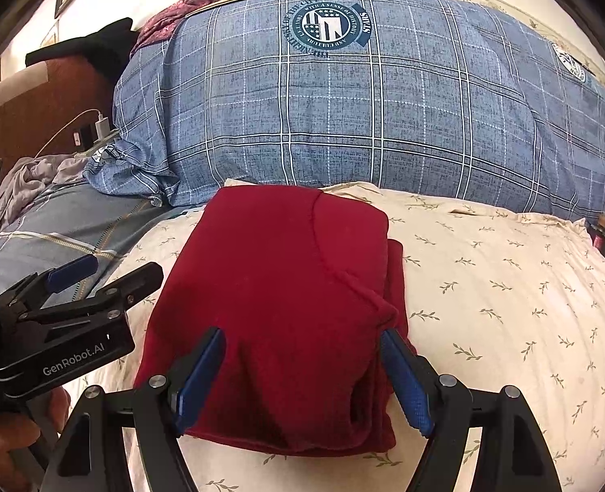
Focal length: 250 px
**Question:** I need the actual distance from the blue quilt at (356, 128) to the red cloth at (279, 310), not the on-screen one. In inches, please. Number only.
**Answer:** 13

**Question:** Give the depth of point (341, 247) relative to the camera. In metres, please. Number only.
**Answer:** 0.18

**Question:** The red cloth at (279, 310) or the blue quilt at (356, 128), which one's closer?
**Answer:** red cloth

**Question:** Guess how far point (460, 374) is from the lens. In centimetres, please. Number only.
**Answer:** 14

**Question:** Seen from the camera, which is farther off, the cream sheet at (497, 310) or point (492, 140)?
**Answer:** point (492, 140)

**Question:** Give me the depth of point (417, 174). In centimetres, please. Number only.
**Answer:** 37

